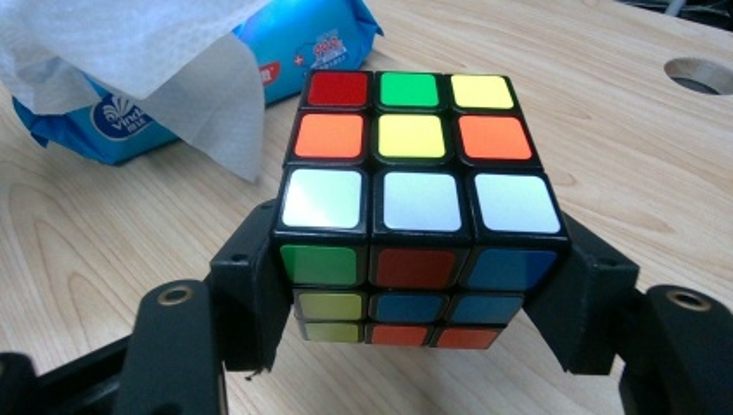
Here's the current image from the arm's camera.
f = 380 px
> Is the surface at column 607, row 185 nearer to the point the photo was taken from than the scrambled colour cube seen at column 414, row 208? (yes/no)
no
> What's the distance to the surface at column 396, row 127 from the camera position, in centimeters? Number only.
7.6
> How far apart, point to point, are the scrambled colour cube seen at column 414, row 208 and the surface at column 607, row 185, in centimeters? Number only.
19.8
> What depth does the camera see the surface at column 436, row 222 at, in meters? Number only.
0.064
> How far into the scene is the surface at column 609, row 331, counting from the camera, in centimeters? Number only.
6.9
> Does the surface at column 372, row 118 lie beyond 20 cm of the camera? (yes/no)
no
